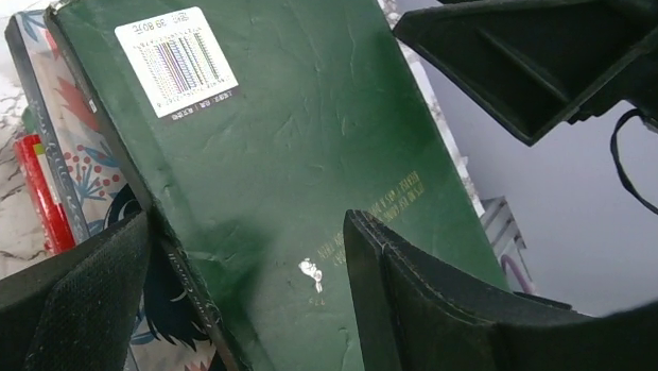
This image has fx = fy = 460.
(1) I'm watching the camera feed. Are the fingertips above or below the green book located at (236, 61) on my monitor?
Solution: below
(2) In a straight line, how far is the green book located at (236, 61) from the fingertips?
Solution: 5.9 cm
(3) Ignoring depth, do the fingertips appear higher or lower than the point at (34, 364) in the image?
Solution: higher
